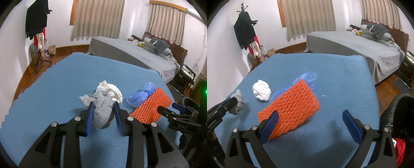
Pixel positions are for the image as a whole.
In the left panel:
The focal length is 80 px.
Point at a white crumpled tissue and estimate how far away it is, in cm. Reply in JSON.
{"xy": [111, 90], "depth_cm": 18.8}
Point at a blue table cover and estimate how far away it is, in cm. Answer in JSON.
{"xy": [58, 90], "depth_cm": 21.9}
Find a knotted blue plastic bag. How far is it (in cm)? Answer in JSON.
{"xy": [139, 96], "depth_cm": 20.3}
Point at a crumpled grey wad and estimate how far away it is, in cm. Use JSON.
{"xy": [102, 116], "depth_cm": 9.8}
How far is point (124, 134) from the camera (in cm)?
6.4
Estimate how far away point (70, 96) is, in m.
0.213
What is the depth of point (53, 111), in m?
0.162
